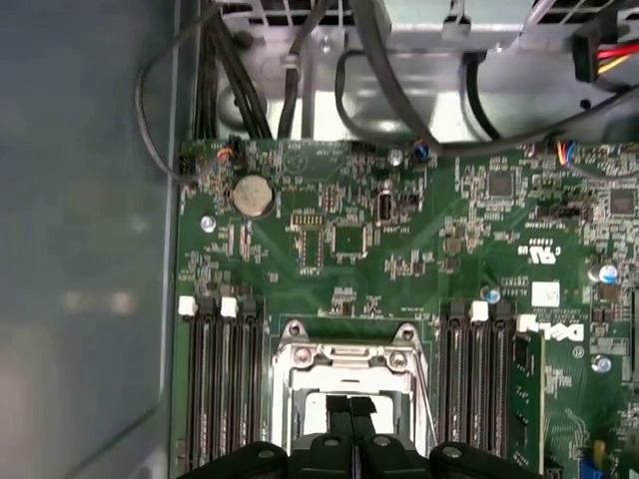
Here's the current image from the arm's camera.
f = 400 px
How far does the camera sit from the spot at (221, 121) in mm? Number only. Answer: 221
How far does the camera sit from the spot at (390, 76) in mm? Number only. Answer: 137
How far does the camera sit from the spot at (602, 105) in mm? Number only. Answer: 176
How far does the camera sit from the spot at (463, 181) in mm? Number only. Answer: 195
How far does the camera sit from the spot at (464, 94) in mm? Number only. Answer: 209
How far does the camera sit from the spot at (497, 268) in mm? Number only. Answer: 193
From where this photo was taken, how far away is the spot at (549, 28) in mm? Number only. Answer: 202
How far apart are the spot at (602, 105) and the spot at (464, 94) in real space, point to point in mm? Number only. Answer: 63
